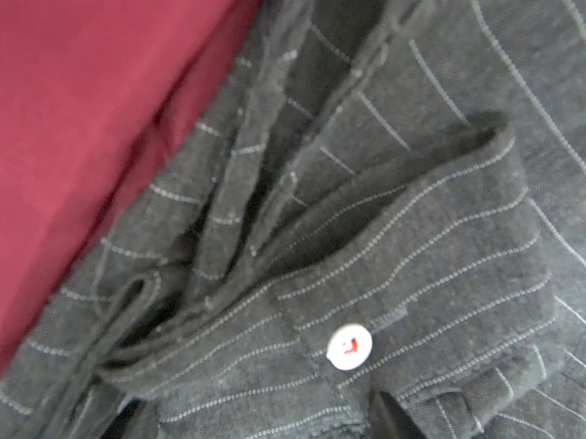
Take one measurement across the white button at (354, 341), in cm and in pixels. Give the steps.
True span: about 1.1 cm
Edge pixels: (334, 365), (365, 328)
Span in pixels = sqrt((365 - 334)^2 + (365 - 328)^2) = 48 px
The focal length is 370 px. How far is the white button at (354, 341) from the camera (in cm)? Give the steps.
Depth = focal length * true span / span in pixels = 370 * 1.1 / 48 = 8.5 cm
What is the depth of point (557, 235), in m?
0.092
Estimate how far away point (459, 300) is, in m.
0.087
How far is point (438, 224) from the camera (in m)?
0.082
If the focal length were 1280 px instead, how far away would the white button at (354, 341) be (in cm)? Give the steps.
Depth = focal length * true span / span in pixels = 1280 * 1.1 / 48 = 29.3 cm
